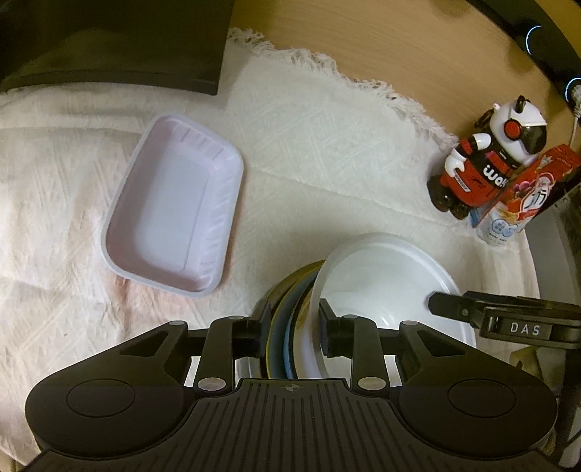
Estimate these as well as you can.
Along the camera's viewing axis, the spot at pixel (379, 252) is 18.8 centimetres out.
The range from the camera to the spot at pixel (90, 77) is 22.4 centimetres.
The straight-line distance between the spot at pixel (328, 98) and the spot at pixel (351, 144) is 7.2 centimetres.
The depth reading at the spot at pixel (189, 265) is 26.2 centimetres.
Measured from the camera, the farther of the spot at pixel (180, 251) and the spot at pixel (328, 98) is the spot at pixel (328, 98).
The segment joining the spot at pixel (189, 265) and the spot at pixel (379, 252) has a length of 18.1 centimetres.
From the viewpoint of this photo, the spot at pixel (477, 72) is 28.6 centimetres away.
